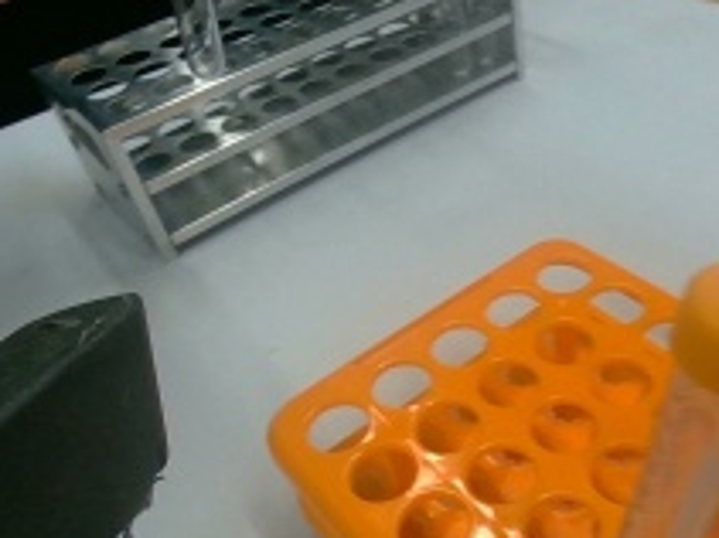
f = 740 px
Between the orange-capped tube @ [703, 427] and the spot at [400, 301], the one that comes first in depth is the orange-capped tube @ [703, 427].
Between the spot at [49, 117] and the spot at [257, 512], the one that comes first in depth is the spot at [257, 512].
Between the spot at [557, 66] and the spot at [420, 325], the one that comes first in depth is the spot at [420, 325].
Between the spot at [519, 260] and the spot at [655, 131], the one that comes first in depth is the spot at [519, 260].
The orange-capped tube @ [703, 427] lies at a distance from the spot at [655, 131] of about 310 mm.
